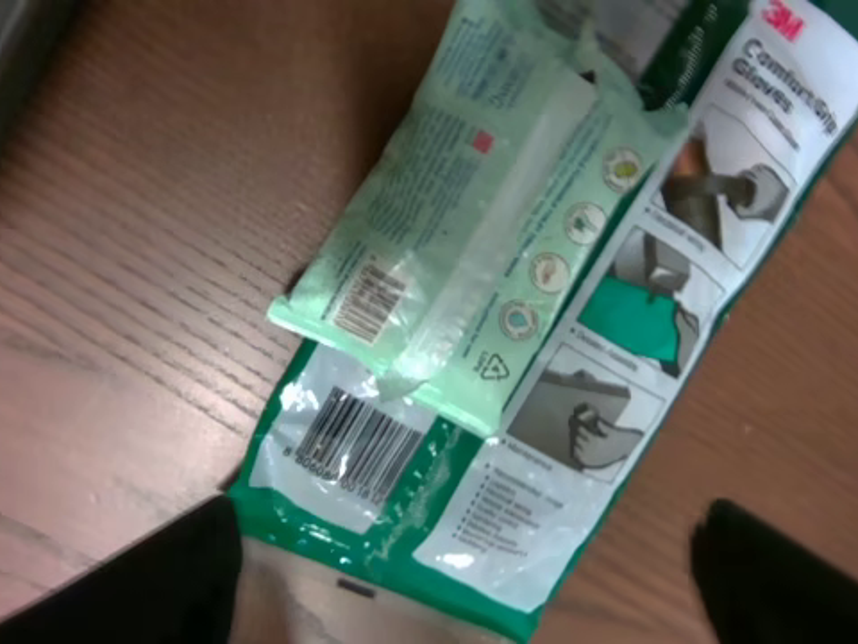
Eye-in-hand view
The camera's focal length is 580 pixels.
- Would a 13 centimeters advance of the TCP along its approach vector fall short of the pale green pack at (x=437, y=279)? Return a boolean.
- false
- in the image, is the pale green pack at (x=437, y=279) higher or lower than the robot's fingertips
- higher
